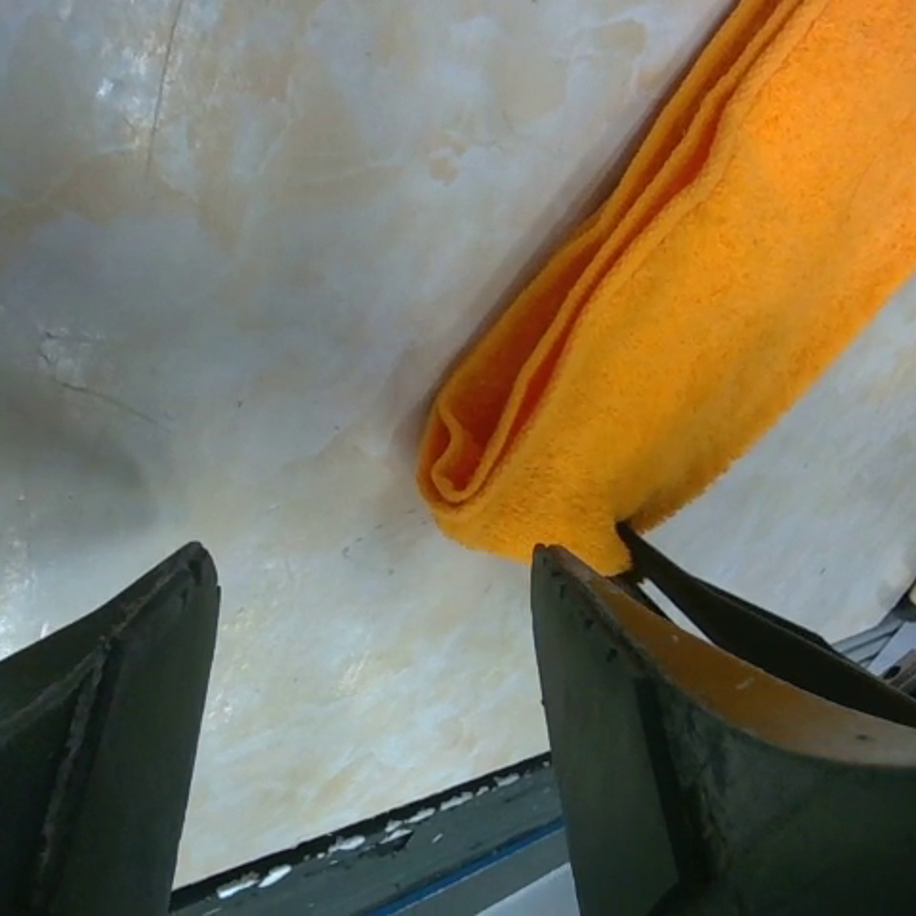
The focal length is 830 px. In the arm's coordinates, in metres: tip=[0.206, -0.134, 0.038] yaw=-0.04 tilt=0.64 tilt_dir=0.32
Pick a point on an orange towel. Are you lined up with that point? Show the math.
Orange towel: at (855, 105)
Spot straight below the gripper: (286, 477)
Error right in the image ≈ 0.150 m
Error up in the image ≈ 0.054 m
Image right, in the arm's axes = (cos(yaw), sin(yaw)) = (cos(-0.04), sin(-0.04)) = (0.999, -0.040)
Image up, in the arm's axes = (-sin(yaw), cos(yaw)) = (0.040, 0.999)
Move = error right × image right + error up × image up = 0.150 × (0.999, -0.040) + 0.054 × (0.040, 0.999) = (0.152, 0.048) m
Target = tip + move = (0.206, -0.134) + (0.152, 0.048) = (0.358, -0.086) m
Length of the move = √(0.152² + 0.048²) = 0.159 m
Lined up (within 0.02 m)? 0.159 ≥ 0.02, so no
